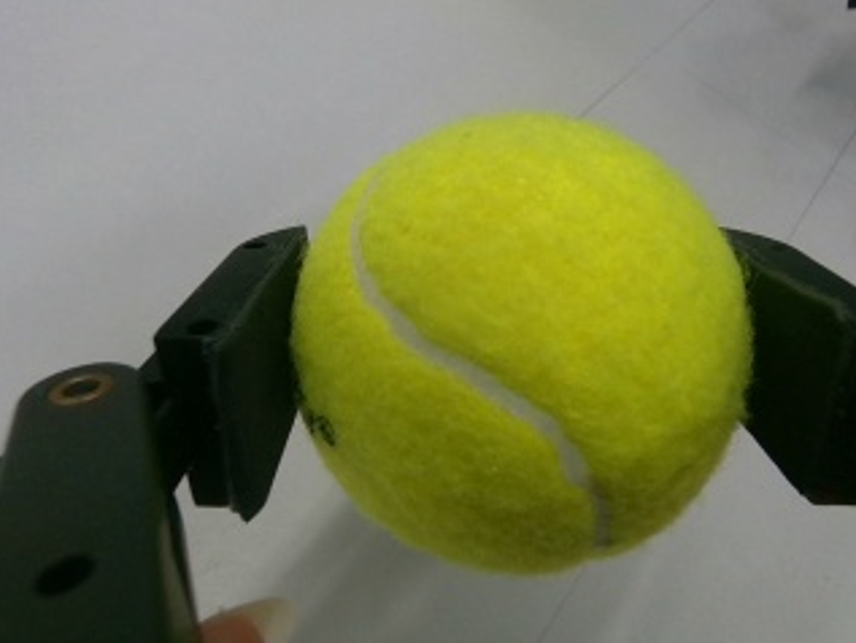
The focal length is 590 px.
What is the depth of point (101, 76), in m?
0.195
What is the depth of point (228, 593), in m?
0.131
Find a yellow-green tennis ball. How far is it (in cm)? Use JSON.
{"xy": [522, 339], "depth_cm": 5.4}
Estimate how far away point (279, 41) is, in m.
0.219
